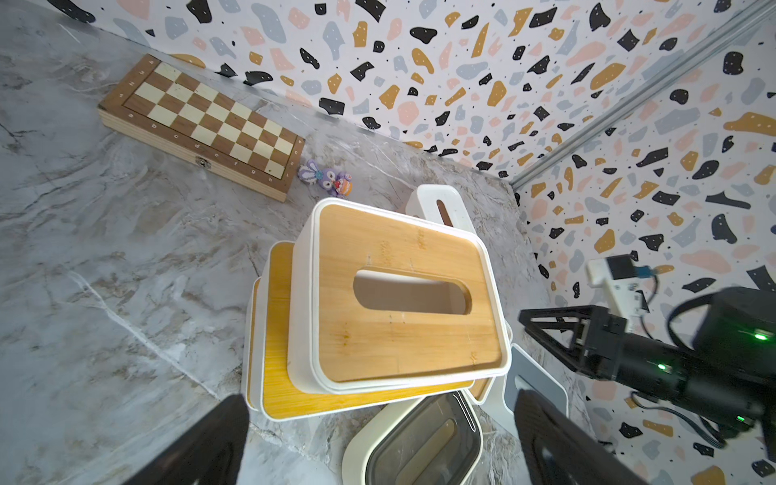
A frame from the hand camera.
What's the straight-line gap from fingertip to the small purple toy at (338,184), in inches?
Approx. 17.0 inches

